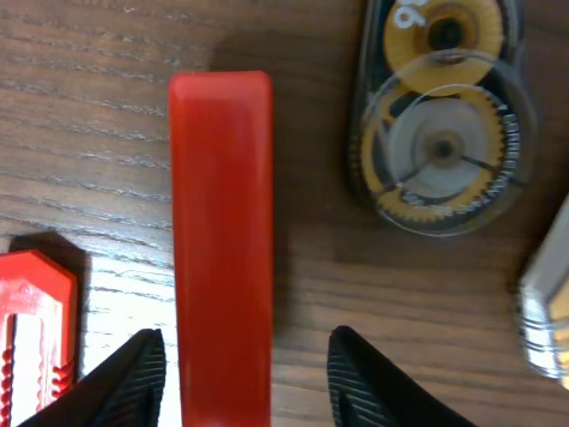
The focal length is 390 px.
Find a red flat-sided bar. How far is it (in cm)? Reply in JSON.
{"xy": [221, 102], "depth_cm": 8.2}
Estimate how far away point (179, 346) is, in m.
0.092
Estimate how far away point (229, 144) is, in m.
0.084
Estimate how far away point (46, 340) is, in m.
0.112
